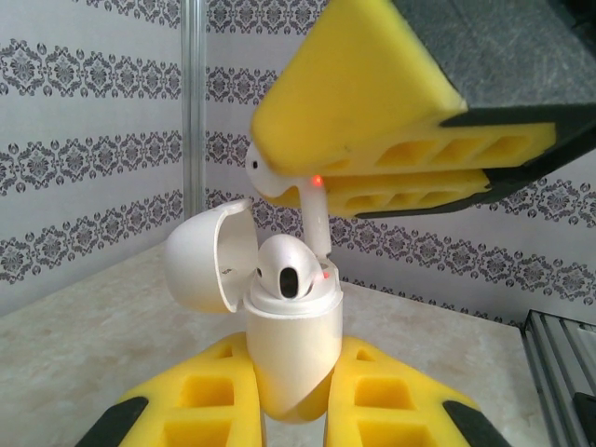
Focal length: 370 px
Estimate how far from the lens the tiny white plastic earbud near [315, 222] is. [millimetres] 87 mm.
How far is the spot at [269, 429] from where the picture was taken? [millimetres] 382 mm.
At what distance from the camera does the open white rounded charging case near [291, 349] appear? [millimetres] 70 mm.
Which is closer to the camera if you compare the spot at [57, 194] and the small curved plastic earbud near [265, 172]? The small curved plastic earbud near [265, 172].
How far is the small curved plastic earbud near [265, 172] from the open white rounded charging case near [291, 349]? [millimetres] 39 mm.
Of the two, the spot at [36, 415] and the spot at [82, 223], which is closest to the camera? The spot at [36, 415].
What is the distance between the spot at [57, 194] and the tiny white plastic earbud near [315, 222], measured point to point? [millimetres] 622 mm.
